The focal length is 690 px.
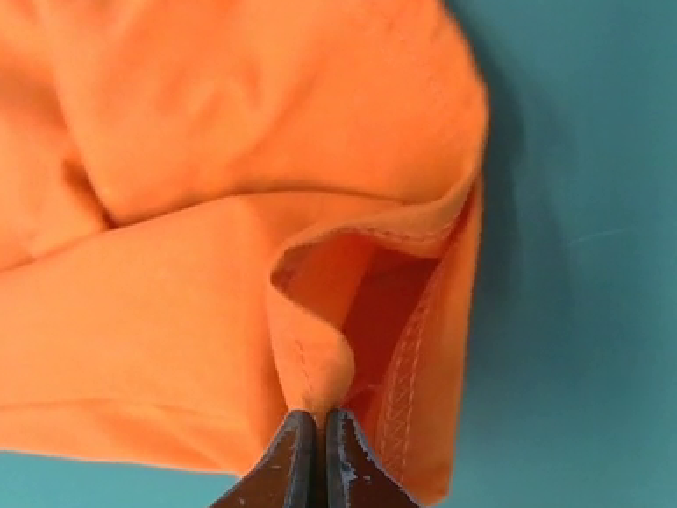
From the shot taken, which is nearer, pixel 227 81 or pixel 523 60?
pixel 523 60

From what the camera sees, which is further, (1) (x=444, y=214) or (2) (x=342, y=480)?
(1) (x=444, y=214)

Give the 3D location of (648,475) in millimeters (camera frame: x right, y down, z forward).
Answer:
(75, 53, 161)

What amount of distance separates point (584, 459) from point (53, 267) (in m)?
0.170

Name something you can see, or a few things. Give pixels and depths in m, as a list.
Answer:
- cloth (358, 321): 0.161 m

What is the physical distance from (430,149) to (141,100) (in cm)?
8.1

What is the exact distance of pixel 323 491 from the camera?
3.88 inches

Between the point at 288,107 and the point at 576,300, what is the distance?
0.284ft

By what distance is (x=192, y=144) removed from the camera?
19.3 cm

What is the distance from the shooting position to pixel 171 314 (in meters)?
0.203

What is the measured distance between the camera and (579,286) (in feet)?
0.529

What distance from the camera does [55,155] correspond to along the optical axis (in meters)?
0.213

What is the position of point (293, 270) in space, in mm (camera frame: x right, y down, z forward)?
(-10, 4, 154)

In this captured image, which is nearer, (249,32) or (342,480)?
(342,480)

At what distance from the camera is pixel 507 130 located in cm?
16.3

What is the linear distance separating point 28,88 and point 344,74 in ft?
0.354

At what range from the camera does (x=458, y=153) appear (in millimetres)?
165

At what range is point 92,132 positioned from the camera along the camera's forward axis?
0.198 m
